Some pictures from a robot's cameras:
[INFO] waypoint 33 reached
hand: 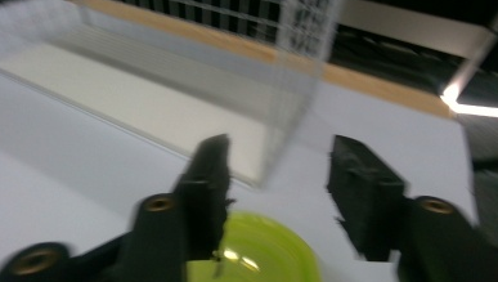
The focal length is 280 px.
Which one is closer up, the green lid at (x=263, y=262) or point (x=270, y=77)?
green lid at (x=263, y=262)
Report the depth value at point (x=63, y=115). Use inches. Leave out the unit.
13.0
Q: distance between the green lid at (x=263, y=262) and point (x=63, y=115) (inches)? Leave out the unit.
11.2
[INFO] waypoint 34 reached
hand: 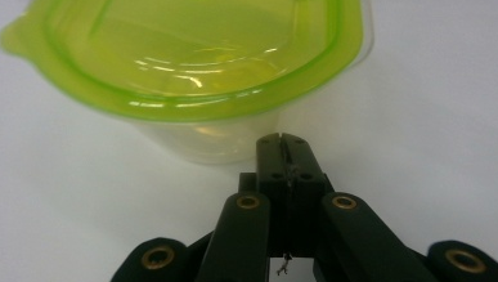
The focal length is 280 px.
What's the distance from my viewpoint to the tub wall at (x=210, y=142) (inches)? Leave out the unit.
4.8
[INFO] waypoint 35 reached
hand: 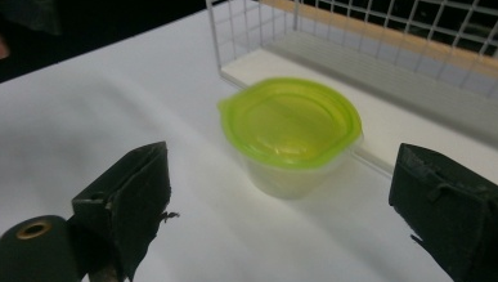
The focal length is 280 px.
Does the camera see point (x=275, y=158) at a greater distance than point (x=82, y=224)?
yes
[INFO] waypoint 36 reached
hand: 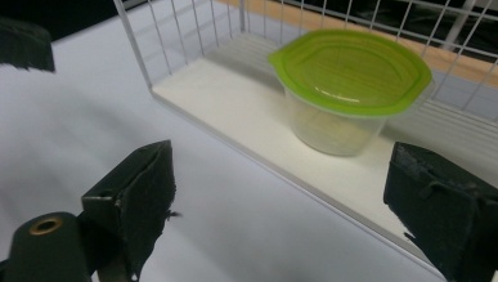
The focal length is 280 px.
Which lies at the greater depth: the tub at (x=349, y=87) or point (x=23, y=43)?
tub at (x=349, y=87)
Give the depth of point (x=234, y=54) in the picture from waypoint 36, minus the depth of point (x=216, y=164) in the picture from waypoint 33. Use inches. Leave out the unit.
9.9
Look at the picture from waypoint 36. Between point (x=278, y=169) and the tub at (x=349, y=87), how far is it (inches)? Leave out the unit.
3.2
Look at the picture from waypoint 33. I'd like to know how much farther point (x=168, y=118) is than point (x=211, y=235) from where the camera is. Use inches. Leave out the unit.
9.5
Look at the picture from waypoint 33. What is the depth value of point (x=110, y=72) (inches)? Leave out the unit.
14.8
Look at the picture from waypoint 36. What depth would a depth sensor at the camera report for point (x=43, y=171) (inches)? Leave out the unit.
9.6
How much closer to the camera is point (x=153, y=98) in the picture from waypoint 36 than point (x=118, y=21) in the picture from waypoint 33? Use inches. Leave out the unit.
7.5
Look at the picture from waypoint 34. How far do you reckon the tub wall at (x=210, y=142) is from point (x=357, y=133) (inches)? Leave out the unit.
2.8
